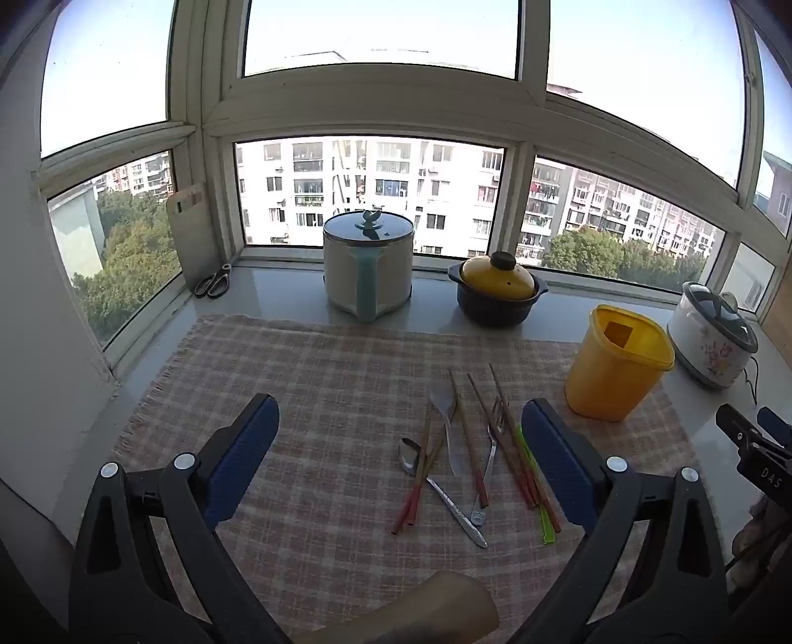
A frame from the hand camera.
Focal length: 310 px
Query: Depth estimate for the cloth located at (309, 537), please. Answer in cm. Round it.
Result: 25 cm, roughly.
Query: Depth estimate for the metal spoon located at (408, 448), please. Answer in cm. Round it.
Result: 34 cm, roughly.
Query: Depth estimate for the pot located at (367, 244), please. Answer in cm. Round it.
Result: 48 cm, roughly.
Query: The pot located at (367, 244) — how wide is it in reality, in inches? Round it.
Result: Something like 6 in.
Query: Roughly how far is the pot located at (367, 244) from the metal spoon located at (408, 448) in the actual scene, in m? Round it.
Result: About 0.31 m apart.
